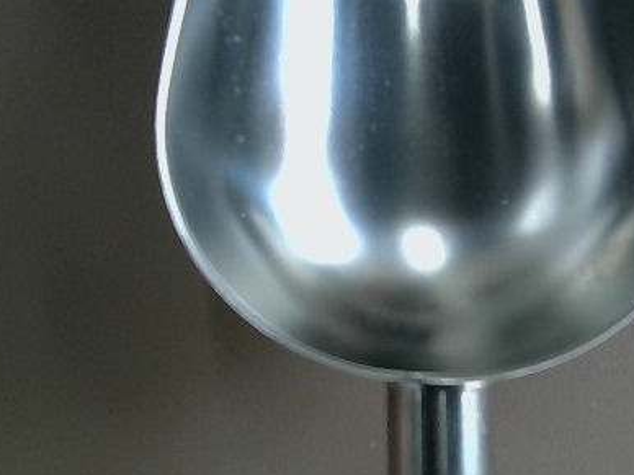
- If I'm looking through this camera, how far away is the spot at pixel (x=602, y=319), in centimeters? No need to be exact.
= 12
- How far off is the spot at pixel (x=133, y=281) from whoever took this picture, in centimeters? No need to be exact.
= 20
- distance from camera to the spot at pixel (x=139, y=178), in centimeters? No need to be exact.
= 19
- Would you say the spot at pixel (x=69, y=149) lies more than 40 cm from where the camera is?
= nope
